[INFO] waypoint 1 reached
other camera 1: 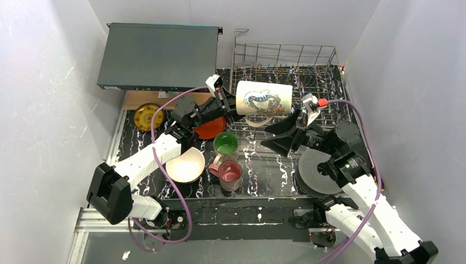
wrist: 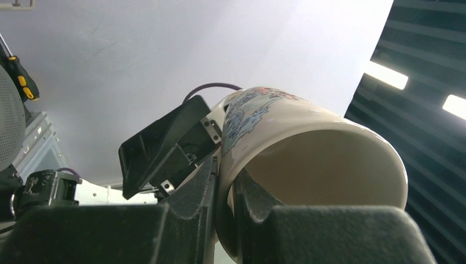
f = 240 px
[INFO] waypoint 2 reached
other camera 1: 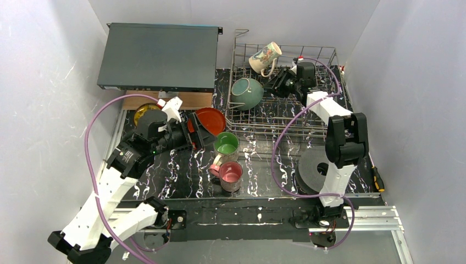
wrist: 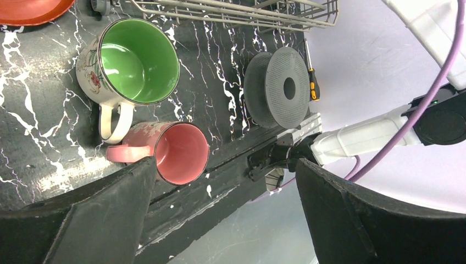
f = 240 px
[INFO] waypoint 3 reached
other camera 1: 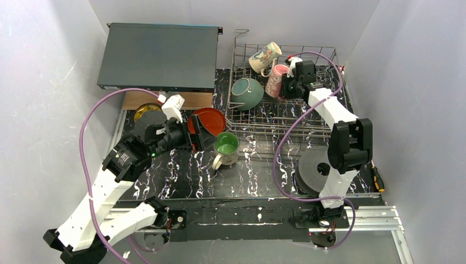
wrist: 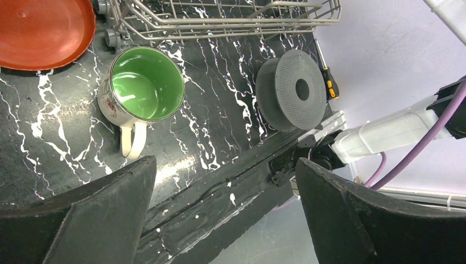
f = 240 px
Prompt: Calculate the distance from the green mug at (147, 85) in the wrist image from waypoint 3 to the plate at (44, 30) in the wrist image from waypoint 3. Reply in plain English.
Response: Somewhere around 15.9 cm.

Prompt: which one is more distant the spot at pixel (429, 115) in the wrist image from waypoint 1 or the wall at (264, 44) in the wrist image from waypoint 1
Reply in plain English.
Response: The spot at pixel (429, 115) in the wrist image from waypoint 1 is further away.

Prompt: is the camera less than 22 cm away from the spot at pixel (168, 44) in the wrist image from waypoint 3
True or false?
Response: False

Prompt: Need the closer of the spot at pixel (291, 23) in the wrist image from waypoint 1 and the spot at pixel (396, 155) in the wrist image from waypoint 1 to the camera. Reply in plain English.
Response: Going with the spot at pixel (396, 155) in the wrist image from waypoint 1.

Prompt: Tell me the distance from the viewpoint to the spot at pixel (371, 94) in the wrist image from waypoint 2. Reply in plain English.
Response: Roughly 68.3 cm.

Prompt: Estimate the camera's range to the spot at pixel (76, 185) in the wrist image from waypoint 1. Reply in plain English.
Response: Roughly 44.7 cm.

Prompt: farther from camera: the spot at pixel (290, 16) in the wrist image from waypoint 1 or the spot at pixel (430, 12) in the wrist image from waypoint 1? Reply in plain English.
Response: The spot at pixel (430, 12) in the wrist image from waypoint 1 is further.

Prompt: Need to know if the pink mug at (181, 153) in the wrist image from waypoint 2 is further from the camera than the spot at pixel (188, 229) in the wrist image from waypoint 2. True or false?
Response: False

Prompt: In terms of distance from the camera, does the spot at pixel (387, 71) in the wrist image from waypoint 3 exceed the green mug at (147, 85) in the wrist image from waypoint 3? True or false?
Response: True

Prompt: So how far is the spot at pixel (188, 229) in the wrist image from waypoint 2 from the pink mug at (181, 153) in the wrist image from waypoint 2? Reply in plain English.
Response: Best guess: 18.2 cm.

